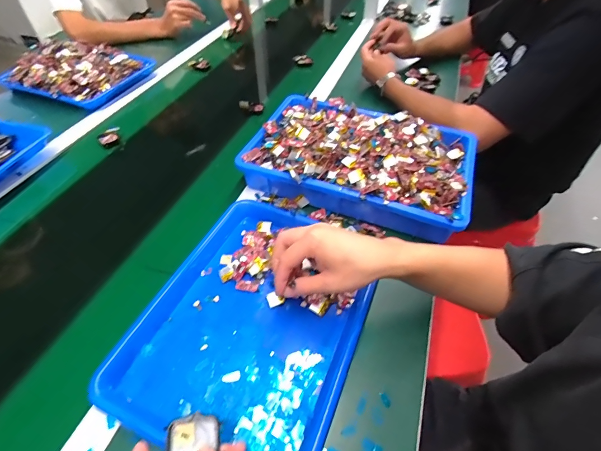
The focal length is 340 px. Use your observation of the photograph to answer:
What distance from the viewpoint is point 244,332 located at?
1.372ft

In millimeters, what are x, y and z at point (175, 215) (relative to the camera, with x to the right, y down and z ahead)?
(-301, -24, 812)

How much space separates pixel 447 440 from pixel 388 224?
1.016ft

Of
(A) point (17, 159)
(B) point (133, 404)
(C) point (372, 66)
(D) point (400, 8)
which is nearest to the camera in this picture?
(B) point (133, 404)

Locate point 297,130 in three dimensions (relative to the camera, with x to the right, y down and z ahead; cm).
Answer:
(-0.5, -16.3, 58.0)

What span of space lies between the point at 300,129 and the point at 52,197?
18.08 inches

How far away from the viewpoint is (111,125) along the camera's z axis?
710 mm

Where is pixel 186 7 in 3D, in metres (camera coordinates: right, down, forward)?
(-0.323, -0.617, 0.956)

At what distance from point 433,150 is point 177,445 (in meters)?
0.53

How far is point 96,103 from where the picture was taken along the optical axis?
30.53 inches

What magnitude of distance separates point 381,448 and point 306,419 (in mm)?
82

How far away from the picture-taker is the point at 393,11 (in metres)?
1.12

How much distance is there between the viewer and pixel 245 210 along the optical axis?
53.4cm

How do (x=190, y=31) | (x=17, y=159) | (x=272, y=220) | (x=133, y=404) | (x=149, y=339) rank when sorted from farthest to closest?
(x=190, y=31) → (x=17, y=159) → (x=272, y=220) → (x=149, y=339) → (x=133, y=404)

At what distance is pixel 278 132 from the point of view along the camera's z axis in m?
0.59

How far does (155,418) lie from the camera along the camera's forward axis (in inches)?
14.03

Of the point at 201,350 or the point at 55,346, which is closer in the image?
the point at 201,350

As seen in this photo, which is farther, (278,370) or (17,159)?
(17,159)

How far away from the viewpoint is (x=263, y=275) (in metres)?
0.47

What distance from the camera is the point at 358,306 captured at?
1.399 ft

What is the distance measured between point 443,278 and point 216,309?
28.2 cm

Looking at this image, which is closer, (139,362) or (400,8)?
(139,362)

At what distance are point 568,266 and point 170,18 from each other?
1086mm
